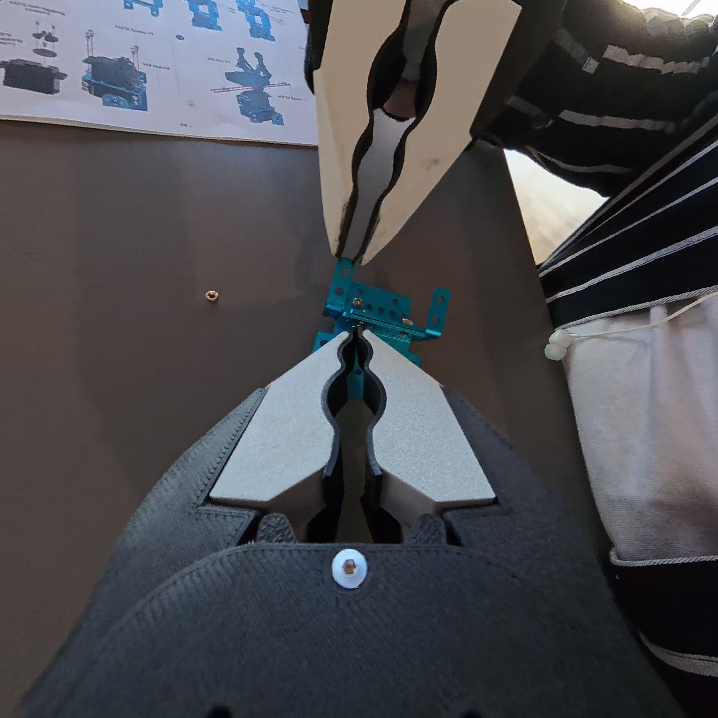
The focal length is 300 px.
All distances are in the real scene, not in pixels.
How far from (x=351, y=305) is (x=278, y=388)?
0.067m

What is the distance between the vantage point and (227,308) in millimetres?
157

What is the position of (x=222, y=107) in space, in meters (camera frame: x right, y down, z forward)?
(-0.092, -0.169, 0.203)

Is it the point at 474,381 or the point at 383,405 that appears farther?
the point at 474,381

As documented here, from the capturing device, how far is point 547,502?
0.064 meters

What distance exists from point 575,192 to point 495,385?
109.78 inches

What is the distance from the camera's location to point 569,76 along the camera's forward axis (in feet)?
0.669

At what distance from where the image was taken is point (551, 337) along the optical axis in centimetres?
20.0

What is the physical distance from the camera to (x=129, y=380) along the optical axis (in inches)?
5.28

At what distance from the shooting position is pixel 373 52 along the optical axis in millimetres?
108

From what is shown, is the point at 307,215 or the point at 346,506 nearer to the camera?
the point at 346,506

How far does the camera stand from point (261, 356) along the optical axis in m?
0.154

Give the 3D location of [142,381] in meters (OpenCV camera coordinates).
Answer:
(-0.097, 0.010, 0.135)

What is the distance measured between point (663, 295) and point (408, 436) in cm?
18.2

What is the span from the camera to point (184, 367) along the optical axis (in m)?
0.142

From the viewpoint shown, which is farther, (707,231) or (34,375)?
(707,231)

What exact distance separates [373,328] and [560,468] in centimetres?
14.1
